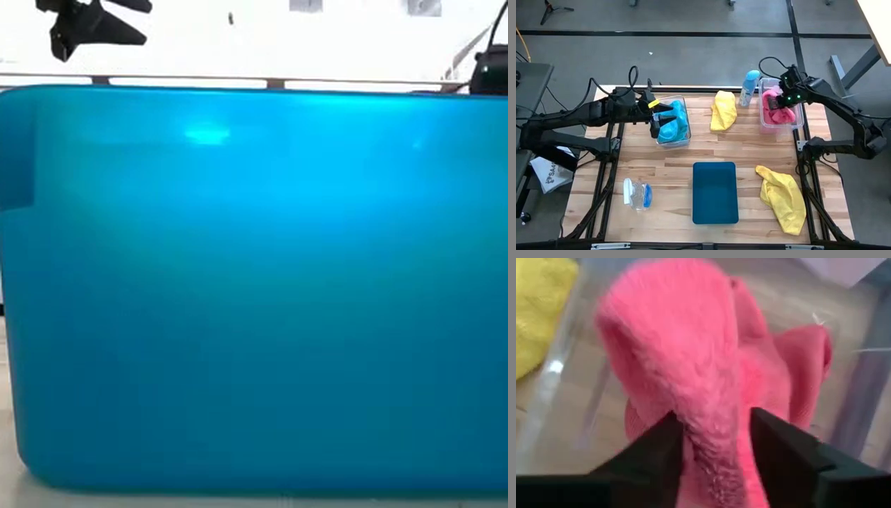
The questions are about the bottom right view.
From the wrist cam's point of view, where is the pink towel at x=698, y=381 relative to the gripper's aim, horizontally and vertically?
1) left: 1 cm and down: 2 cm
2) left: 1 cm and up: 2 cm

2

